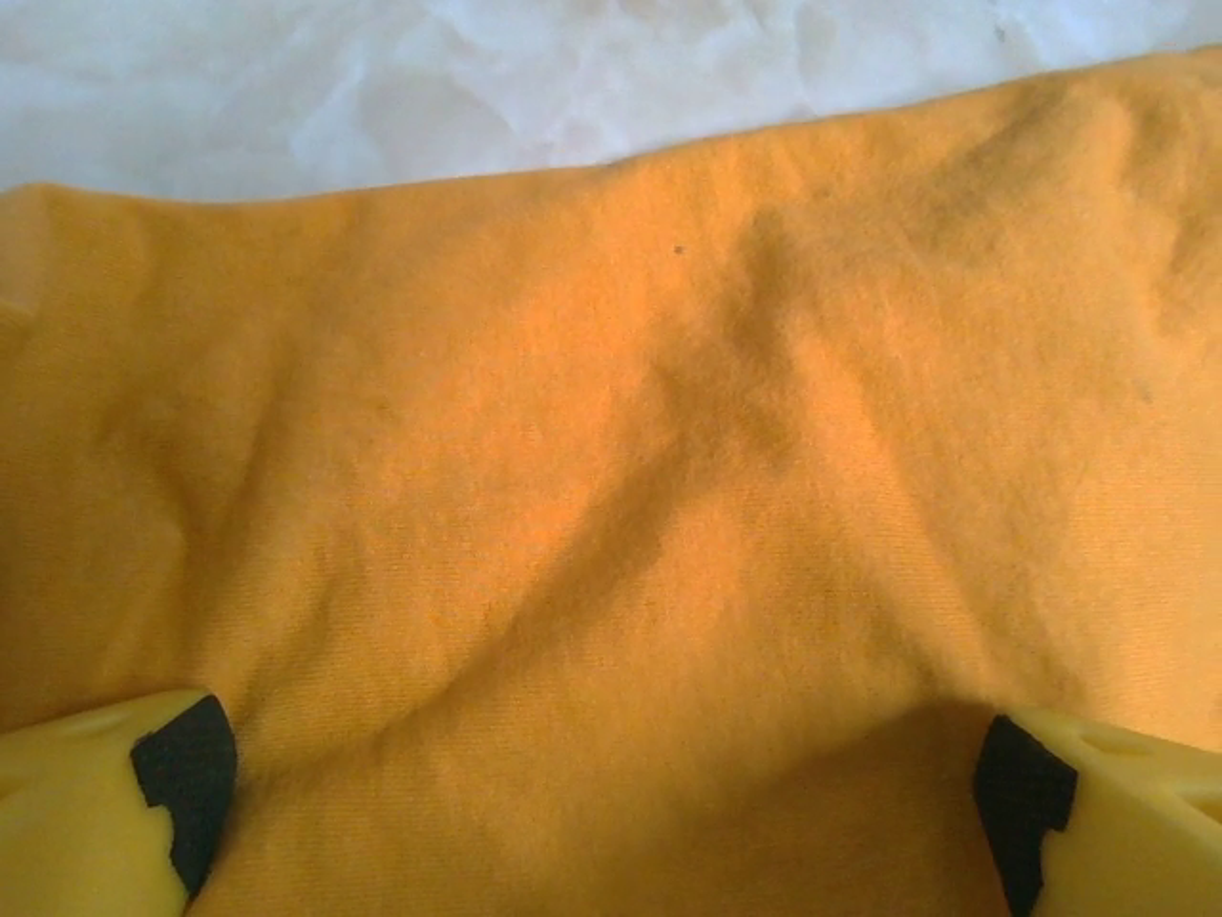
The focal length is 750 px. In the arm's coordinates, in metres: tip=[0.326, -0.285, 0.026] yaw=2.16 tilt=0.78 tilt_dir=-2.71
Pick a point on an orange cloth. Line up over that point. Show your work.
Orange cloth: pixel (608, 530)
Going straight down, the gripper lands at: (604, 739)
Error right in the picture ≈ 0.000 m
Error up in the picture ≈ 0.027 m
Picture right, in the arm's axes = (cos(yaw), sin(yaw)) = (cos(2.16), sin(2.16)) = (-0.556, 0.831)
Picture up, in the arm's axes = (-sin(yaw), cos(yaw)) = (-0.831, -0.556)
Move = error right · picture right + error up · picture up = 0.000 · (-0.556, 0.831) + 0.027 · (-0.831, -0.556) = (-0.022, -0.015) m
Goal = tip + move = (0.326, -0.285) + (-0.022, -0.015) = (0.304, -0.300) m
Distance to move = √((-0.022)² + (-0.015)²) = 0.027 m
Already lined up (within 0.02 m)? 0.027 ≥ 0.02, so no
